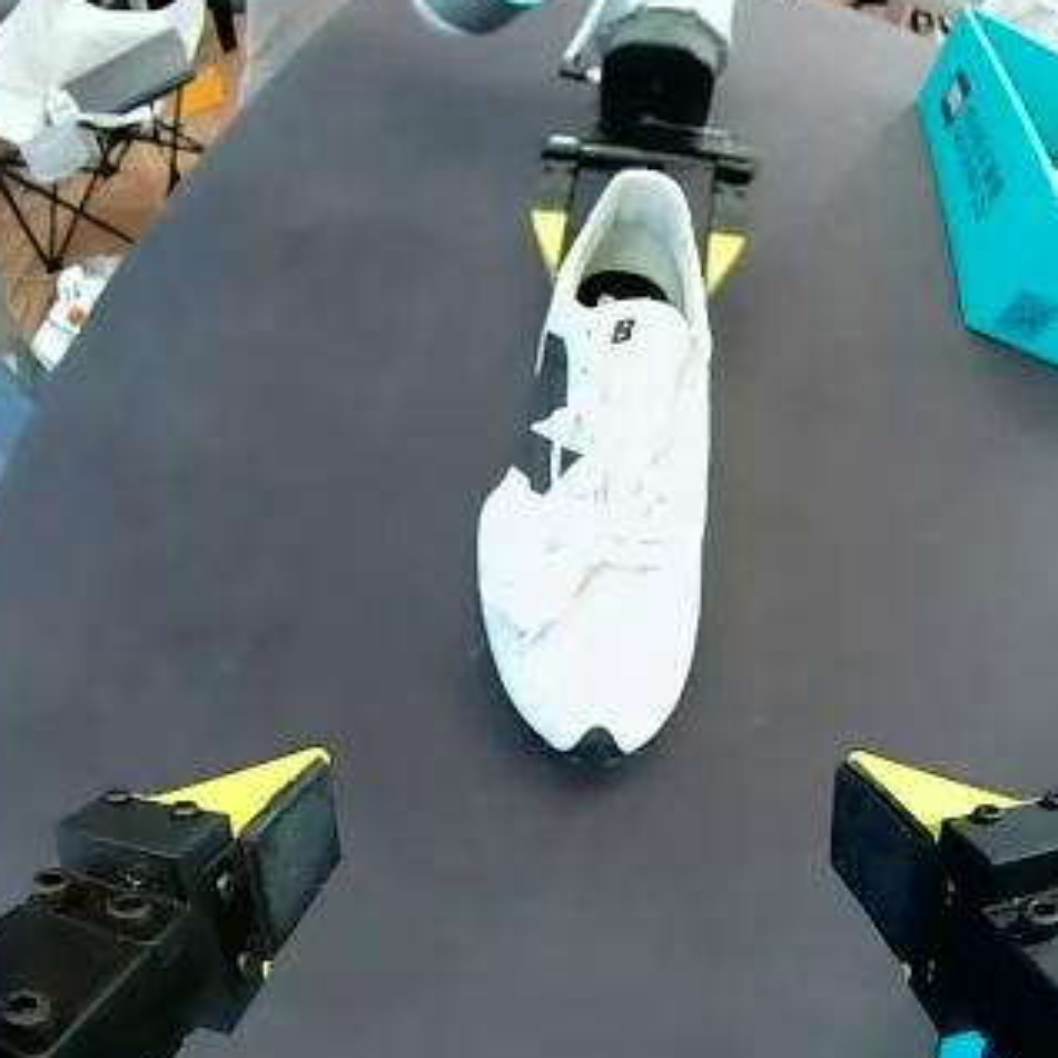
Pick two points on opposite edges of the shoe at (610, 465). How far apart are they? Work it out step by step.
Real size: about 8.6 cm
Edges: (519, 460), (706, 472)
Apparent size = sqrt((706 - 519)^2 + (472 - 460)^2) = 187 px
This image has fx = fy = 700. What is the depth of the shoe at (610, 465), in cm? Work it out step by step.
Depth = focal length * real size / apparent size = 700 * 8.6 / 187 = 32.2 cm
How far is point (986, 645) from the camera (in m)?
0.375
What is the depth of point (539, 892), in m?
0.300
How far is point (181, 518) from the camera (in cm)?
35.4
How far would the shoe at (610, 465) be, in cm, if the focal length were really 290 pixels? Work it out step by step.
Depth = focal length * real size / apparent size = 290 * 8.6 / 187 = 13.3 cm
